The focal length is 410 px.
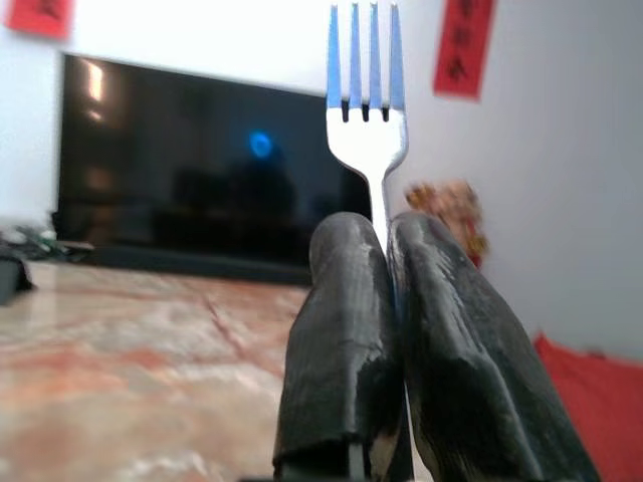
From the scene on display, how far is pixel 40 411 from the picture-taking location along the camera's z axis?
37.7 centimetres

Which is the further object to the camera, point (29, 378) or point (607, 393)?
point (607, 393)

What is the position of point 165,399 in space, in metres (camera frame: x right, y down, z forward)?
(-0.161, 0.165, 0.418)

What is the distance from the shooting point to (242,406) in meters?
0.424

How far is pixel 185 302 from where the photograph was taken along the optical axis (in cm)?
71.3

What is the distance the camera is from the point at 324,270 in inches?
2.98

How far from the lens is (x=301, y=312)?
70 mm

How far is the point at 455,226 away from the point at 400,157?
1.344 meters

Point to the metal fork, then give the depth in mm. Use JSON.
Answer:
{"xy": [368, 139], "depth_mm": 116}

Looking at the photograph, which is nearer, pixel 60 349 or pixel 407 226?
pixel 407 226

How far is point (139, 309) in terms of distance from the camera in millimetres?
647

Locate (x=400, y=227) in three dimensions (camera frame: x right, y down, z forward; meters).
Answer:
(0.018, -0.003, 0.089)

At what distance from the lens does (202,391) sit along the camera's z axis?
0.442m

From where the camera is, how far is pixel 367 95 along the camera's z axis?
0.405 ft

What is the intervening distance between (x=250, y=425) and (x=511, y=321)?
383 mm

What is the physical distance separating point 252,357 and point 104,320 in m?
0.238

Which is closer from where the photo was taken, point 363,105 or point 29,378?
point 363,105

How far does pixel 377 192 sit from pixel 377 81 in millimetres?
40
